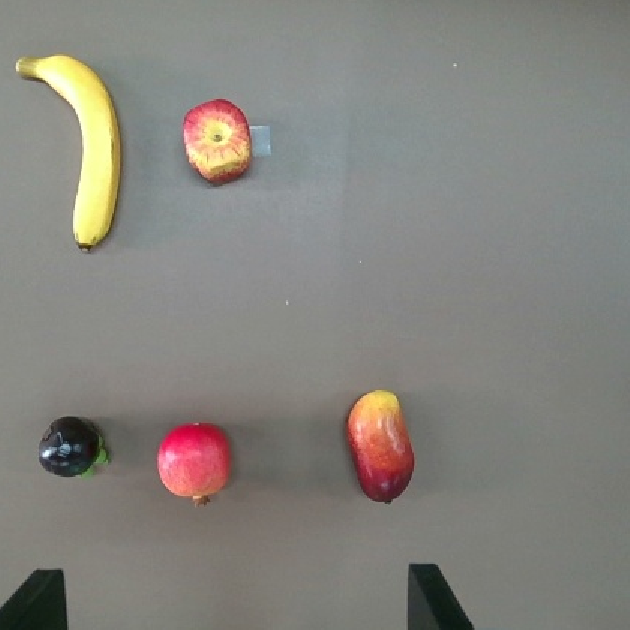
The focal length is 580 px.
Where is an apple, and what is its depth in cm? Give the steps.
Position in the image: (218, 140)
Opposite edges: (210, 100), (226, 182)
Span in pixels = sqrt((226 - 210)^2 + (182 - 100)^2) = 84 px
Real span ≈ 7.5 cm
Depth = focal length * real span / span in pixels = 580 * 7.5 / 84 = 51.8 cm
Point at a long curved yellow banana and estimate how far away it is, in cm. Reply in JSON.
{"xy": [65, 72], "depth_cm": 55.2}
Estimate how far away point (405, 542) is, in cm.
67.8
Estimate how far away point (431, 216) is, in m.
0.611
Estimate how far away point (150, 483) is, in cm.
65.4
